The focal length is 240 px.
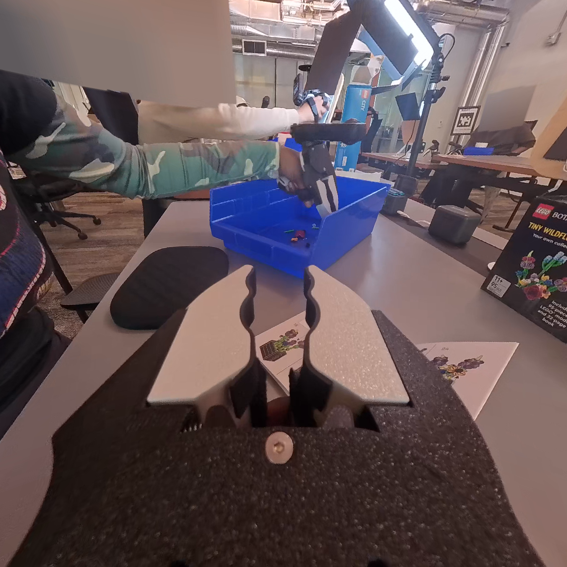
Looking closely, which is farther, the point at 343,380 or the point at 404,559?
the point at 343,380

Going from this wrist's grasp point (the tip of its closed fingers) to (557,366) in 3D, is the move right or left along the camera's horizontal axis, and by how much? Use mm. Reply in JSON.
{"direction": "right", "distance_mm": 276}

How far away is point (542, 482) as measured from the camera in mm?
158

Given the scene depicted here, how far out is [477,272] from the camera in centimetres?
39.4

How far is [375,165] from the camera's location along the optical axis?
307.2 cm

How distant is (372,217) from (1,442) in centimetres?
53.1

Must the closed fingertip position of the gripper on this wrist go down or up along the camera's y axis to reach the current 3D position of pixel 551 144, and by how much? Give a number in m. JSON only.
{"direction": "up", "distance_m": 0.195}

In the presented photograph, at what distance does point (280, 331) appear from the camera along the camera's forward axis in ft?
0.865

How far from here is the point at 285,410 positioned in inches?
7.36

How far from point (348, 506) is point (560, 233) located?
1.242ft

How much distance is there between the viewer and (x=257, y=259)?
39.1 cm

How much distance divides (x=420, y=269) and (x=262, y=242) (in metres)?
0.266

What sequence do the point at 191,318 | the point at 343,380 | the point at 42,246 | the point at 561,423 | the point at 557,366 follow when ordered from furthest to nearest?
the point at 42,246, the point at 557,366, the point at 561,423, the point at 191,318, the point at 343,380

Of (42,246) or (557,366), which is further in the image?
(42,246)

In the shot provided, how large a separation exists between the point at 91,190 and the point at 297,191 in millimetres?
4354

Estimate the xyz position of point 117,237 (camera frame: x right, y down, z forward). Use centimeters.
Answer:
(-153.0, -42.4, 219.8)

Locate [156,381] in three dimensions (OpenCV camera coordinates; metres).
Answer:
(-0.036, 0.028, 0.067)

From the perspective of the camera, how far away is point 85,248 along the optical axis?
198.8 cm

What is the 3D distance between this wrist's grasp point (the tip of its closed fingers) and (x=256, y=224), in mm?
368

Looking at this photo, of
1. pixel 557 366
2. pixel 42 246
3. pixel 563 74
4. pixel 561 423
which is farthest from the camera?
pixel 563 74

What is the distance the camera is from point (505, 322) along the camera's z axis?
0.957 ft

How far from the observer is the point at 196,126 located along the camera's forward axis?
77.0 centimetres

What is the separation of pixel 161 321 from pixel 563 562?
33.1 cm

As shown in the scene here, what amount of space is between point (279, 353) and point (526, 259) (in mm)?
326

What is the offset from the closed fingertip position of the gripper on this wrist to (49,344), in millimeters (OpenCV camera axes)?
(-254, 74, 115)

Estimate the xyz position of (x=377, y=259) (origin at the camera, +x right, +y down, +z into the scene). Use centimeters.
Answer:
(16.7, -4.3, 42.1)
